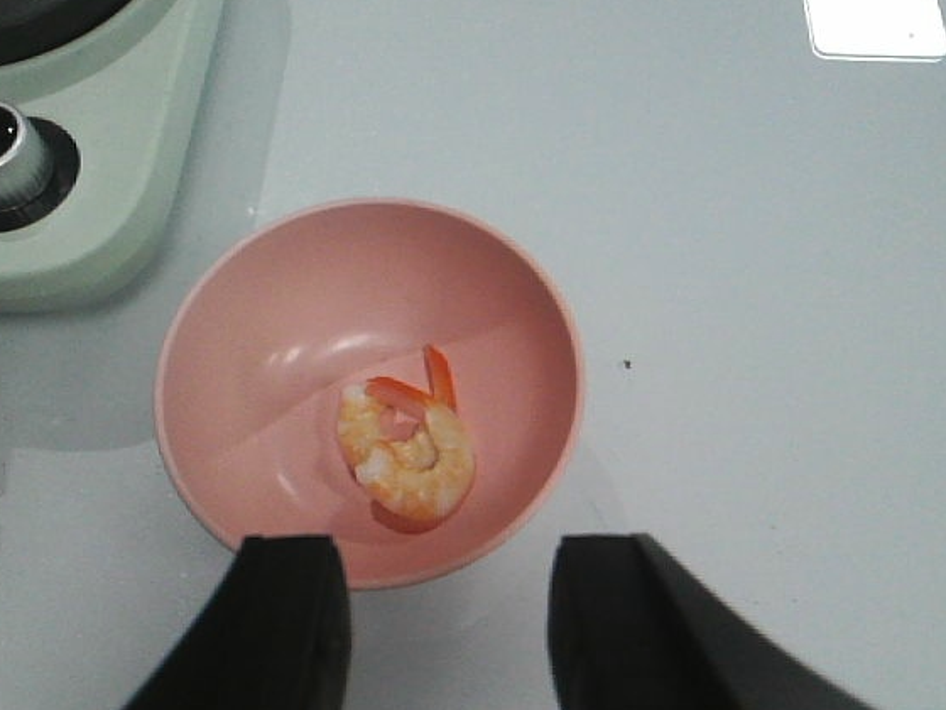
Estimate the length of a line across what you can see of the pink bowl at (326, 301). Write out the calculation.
Real size ≈ 13.4 cm
Edges: (172, 323), (569, 453)
Apparent size = √((569 − 172)² + (453 − 323)²) = 418 px
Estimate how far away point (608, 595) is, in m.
0.098
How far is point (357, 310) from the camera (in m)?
0.318
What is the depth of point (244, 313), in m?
0.295
